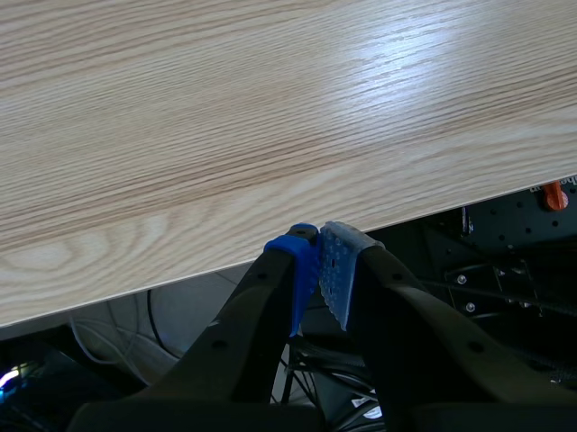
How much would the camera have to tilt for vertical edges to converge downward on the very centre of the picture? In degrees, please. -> around 8°
